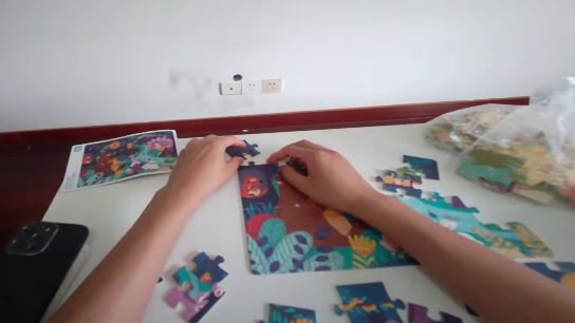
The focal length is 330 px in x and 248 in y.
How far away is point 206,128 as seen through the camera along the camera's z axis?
1743 mm

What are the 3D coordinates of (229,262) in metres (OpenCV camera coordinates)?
(-0.068, 0.140, 0.398)

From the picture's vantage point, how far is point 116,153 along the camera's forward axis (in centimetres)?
50.9

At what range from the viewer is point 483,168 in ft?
1.635

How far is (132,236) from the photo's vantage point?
0.341m

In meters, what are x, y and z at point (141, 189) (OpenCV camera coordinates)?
(-0.211, 0.054, 0.463)

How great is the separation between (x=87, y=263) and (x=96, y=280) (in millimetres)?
90

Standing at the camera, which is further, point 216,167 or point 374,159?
point 374,159

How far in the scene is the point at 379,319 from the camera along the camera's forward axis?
14.84 inches

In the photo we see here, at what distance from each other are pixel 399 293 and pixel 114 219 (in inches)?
13.01

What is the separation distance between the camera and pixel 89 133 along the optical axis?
162.6 centimetres

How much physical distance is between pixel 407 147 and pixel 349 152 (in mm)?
88

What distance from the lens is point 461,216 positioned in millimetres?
466

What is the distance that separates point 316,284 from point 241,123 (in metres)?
1.490

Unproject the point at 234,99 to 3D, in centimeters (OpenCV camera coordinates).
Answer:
(-23.3, -36.0, 139.3)

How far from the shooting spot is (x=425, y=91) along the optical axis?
1.554 meters

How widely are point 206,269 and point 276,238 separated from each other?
0.294 ft

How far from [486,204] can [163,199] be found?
1.269ft

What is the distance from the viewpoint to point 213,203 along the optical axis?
0.453m
